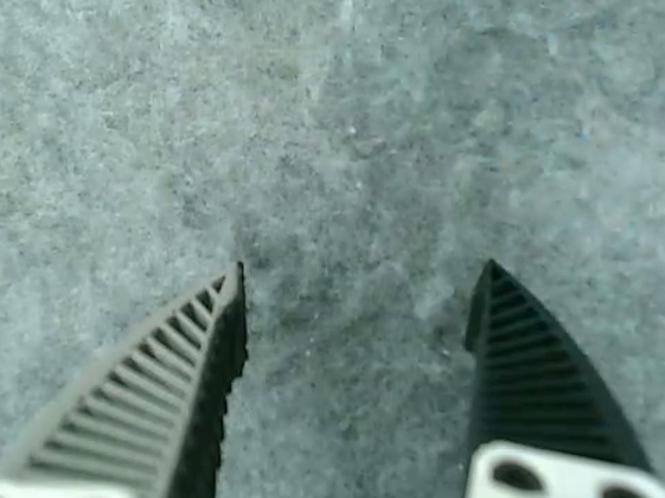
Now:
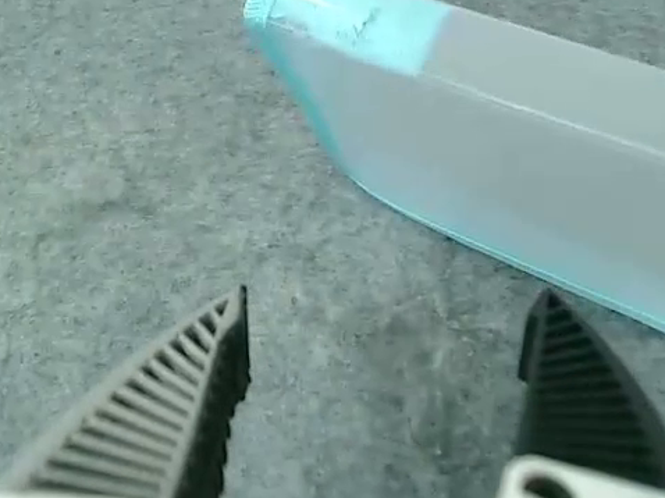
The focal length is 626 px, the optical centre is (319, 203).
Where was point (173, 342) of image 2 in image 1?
on the gripper
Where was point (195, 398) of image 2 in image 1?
on the gripper
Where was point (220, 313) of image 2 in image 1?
on the gripper
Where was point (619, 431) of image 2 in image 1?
on the gripper
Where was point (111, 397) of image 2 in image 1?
on the gripper
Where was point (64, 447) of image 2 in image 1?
on the gripper
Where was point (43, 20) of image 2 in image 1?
out of view
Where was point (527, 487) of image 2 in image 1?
on the gripper
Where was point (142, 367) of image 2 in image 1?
on the gripper
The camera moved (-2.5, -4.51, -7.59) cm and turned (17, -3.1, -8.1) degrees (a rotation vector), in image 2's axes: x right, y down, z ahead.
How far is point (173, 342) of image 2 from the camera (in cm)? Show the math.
Same point in image 1: it moves with the camera, so can't triangulate
Estimated depth ≈ 10.8 cm
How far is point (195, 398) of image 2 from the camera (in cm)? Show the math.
Same point in image 1: it moves with the camera, so can't triangulate
Estimated depth ≈ 9.5 cm
